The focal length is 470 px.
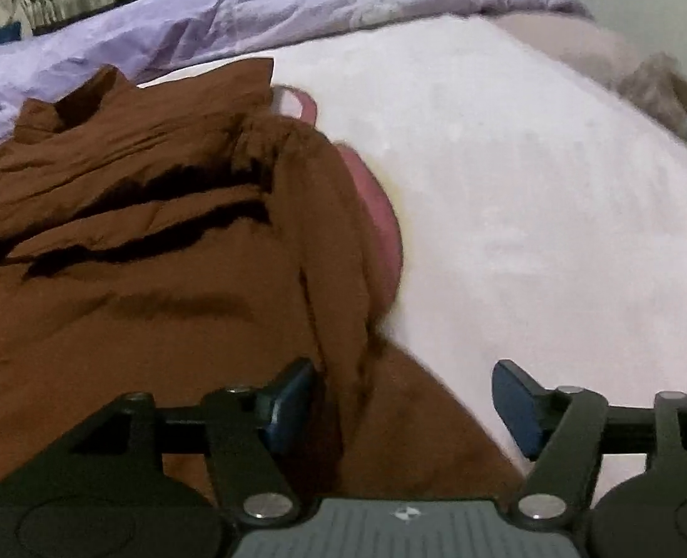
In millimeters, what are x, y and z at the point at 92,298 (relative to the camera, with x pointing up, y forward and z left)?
(-11, 214, 129)

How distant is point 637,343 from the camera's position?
0.169 meters

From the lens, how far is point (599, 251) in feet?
0.699

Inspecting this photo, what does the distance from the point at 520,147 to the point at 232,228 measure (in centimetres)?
19.9

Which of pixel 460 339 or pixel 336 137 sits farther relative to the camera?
pixel 336 137

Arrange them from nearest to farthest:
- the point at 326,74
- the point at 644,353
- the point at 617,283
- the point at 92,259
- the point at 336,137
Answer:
the point at 644,353 < the point at 617,283 < the point at 92,259 < the point at 336,137 < the point at 326,74

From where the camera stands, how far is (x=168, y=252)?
0.791ft

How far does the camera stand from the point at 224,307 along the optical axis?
0.670 ft

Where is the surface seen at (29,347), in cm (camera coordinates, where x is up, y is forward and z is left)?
(-3.6, 19.8, 16.3)

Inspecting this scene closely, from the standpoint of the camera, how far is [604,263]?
0.678 feet

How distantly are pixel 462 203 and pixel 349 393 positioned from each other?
153 mm

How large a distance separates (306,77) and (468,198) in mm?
289

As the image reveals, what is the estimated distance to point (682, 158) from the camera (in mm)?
265

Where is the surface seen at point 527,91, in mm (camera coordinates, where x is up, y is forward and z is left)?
(169, 370, -161)

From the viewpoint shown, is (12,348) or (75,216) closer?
(12,348)

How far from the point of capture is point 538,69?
16.10 inches

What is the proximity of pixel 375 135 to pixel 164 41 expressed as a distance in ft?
1.427

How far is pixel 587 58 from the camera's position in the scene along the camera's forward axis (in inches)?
17.92

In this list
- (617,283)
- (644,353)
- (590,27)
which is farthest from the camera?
(590,27)

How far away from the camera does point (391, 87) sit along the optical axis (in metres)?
0.409

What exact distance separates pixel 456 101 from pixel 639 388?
29.0 cm

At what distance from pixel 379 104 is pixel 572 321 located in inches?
10.58

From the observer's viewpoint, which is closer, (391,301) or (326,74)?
(391,301)
